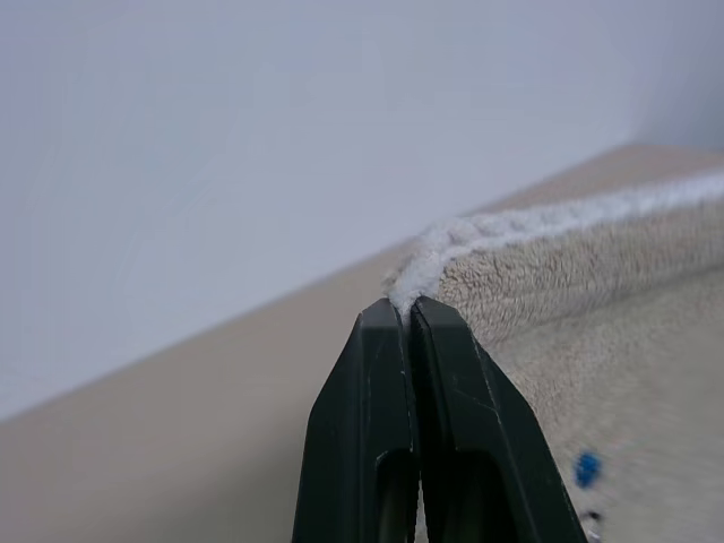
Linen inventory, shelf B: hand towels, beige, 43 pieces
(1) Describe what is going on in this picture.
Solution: A dark gripper has its two fingers closed on the corner of a fluffy beige cloth with a white stitched border. Part of a blue mark shows on the cloth near the gripper. Behind it are a plain beige surface and a pale bluish wall, both out of focus.
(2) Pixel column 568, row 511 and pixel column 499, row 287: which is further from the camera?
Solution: pixel column 499, row 287
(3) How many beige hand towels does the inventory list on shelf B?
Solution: 43 pieces
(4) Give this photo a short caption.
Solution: Gripper holding a towel corner
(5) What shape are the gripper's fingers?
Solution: They are long and angular, getting narrower towards the tips.
